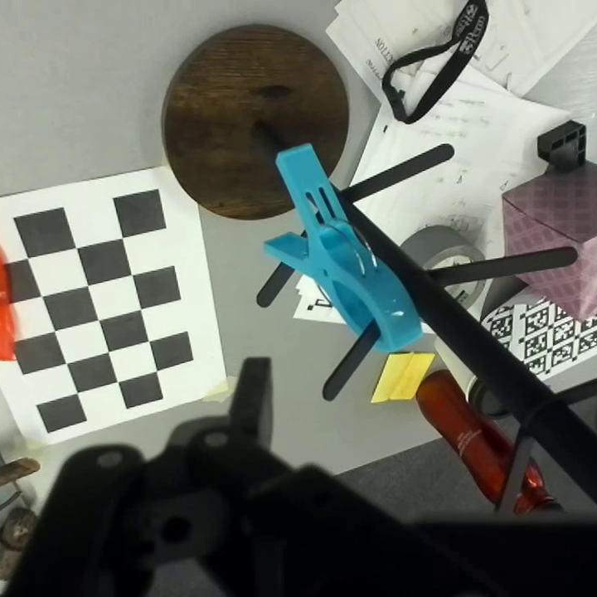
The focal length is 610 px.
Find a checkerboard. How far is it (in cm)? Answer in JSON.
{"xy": [98, 237], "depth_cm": 53.7}
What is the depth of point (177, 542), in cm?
11.6
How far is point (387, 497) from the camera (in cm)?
227.5
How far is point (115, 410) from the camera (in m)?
0.64
